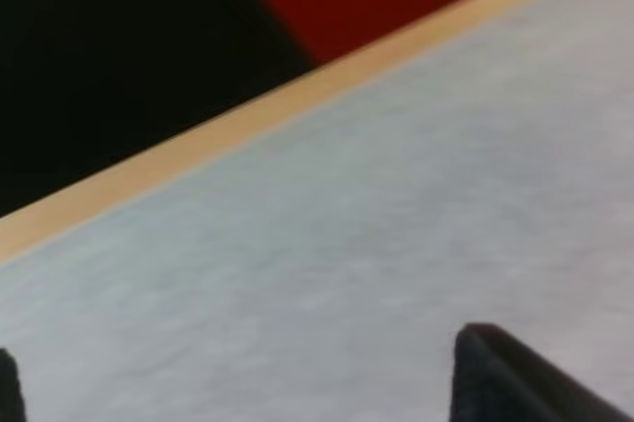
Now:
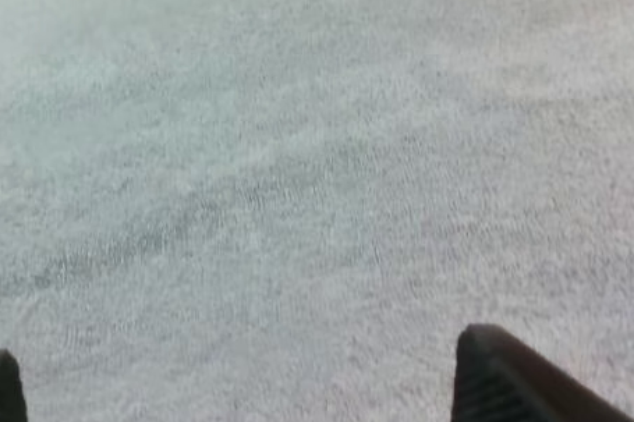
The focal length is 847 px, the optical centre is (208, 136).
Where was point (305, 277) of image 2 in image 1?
out of view
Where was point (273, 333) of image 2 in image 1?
out of view
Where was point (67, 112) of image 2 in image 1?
out of view
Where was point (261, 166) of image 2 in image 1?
out of view
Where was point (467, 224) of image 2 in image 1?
out of view
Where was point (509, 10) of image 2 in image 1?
[414, 349]
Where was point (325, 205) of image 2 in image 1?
out of view
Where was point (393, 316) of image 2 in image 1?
out of view
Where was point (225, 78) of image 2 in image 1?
out of view
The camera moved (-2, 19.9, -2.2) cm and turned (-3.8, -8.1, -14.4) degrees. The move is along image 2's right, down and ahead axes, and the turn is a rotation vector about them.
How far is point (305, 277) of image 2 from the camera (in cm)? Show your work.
In image 1: out of view, so can't triangulate
Depth ≈ 38.3 cm
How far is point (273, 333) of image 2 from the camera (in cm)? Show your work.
In image 1: out of view, so can't triangulate
Depth ≈ 36.5 cm
